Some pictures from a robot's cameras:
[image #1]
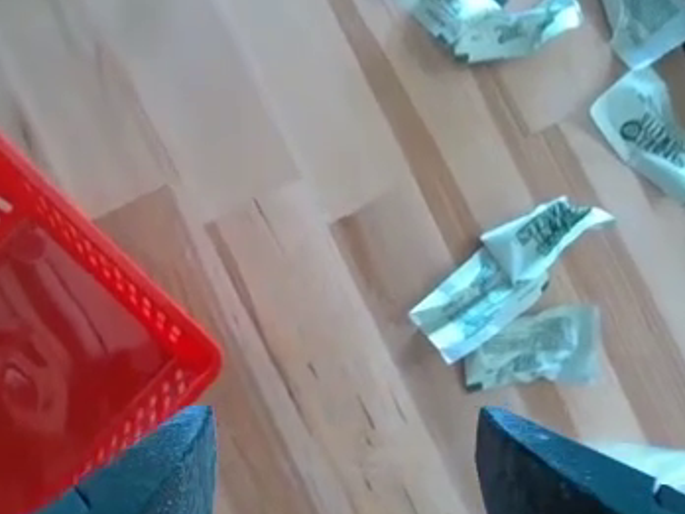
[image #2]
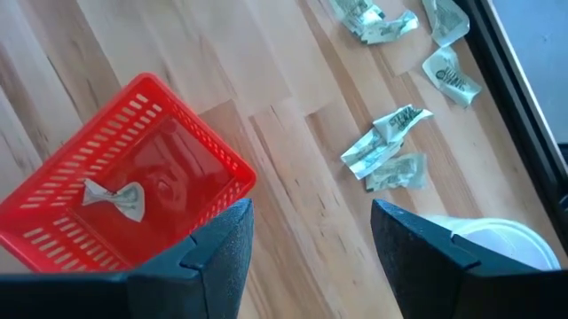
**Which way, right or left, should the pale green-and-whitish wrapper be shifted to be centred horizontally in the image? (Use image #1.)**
Left.

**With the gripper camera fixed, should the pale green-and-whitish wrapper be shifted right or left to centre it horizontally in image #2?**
Left.

